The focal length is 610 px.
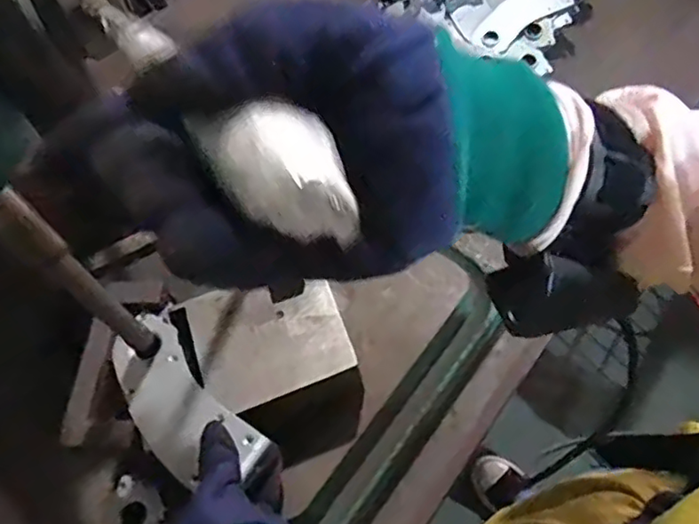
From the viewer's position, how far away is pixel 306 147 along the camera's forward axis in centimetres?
19.0

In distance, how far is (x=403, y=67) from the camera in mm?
198

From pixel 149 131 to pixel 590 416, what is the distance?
4.472ft

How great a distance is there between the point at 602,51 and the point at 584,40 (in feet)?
0.119

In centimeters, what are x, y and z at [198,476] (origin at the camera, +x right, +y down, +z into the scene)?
(-11.3, 16.2, 49.1)

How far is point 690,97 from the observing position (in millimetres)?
949

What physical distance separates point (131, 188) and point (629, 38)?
3.032 ft

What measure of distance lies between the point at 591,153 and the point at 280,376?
14.58 inches

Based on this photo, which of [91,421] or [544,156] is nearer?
[544,156]

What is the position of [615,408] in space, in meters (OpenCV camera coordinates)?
(0.593, 0.324, 1.336)

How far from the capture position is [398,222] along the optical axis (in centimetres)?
21.6

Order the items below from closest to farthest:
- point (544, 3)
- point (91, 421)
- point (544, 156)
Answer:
point (544, 156), point (91, 421), point (544, 3)

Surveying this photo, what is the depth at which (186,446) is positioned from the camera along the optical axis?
50.4 centimetres

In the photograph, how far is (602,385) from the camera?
1.346 meters

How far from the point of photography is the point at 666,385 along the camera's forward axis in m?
1.289

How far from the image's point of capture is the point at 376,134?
20.2 centimetres

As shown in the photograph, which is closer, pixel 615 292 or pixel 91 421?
pixel 615 292

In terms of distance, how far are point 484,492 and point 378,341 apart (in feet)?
2.591

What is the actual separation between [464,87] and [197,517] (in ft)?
1.217

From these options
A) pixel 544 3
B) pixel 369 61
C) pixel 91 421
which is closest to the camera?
pixel 369 61

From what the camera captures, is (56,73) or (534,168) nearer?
(534,168)

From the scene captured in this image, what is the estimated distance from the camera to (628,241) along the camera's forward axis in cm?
25.8

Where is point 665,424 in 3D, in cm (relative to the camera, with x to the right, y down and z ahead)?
(69.2, 35.5, 130.4)
